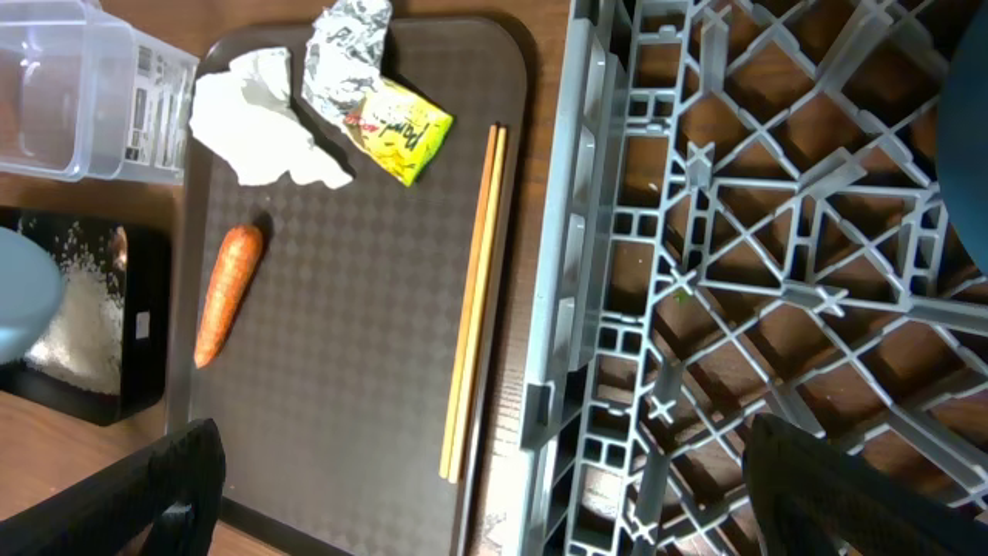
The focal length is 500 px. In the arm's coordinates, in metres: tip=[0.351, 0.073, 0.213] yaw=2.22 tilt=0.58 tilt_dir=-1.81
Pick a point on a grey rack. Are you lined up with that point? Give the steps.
Grey rack: at (612, 110)
Where the gripper would land: (630, 338)
Error right in the picture ≈ -0.005 m
Error up in the picture ≈ 0.121 m
Picture right, in the arm's axes = (cos(yaw), sin(yaw)) = (cos(2.22), sin(2.22)) = (-0.605, 0.797)
Picture up, in the arm's axes = (-sin(yaw), cos(yaw)) = (-0.797, -0.605)
Move = error right × picture right + error up × picture up = -0.005 × (-0.605, 0.797) + 0.121 × (-0.797, -0.605) = (-0.093, -0.077) m
Target = tip + move = (0.351, 0.073) + (-0.093, -0.077) = (0.258, -0.004) m
Distance to move = √((-0.093)² + (-0.077)²) = 0.121 m
Lined up (within 0.02 m)? 0.121 ≥ 0.02, so no
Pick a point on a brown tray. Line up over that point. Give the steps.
Brown tray: at (320, 391)
Where the gripper would land: (630, 338)
Error right in the picture ≈ -0.235 m
Error up in the picture ≈ -0.054 m
Picture right, in the arm's axes = (cos(yaw), sin(yaw)) = (cos(2.22), sin(2.22)) = (-0.605, 0.797)
Picture up, in the arm's axes = (-sin(yaw), cos(yaw)) = (-0.797, -0.605)
Move = error right × picture right + error up × picture up = -0.235 × (-0.605, 0.797) + (-0.054) × (-0.797, -0.605) = (0.185, -0.155) m
Target = tip + move = (0.351, 0.073) + (0.185, -0.155) = (0.536, -0.082) m
Distance to move = √(0.185² + (-0.155)²) = 0.241 m
Lined up before moving (within 0.02 m)? 0.241 ≥ 0.02, so no
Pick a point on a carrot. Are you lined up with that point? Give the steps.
Carrot: at (238, 257)
Where the gripper would land: (630, 338)
Error right in the picture ≈ -0.294 m
Error up in the picture ≈ 0.051 m
Picture right, in the arm's axes = (cos(yaw), sin(yaw)) = (cos(2.22), sin(2.22)) = (-0.605, 0.797)
Picture up, in the arm's axes = (-sin(yaw), cos(yaw)) = (-0.797, -0.605)
Move = error right × picture right + error up × picture up = -0.294 × (-0.605, 0.797) + 0.051 × (-0.797, -0.605) = (0.137, -0.265) m
Target = tip + move = (0.351, 0.073) + (0.137, -0.265) = (0.488, -0.192) m
Distance to move = √(0.137² + (-0.265)²) = 0.298 m
Lined up (within 0.02 m)? 0.298 ≥ 0.02, so no
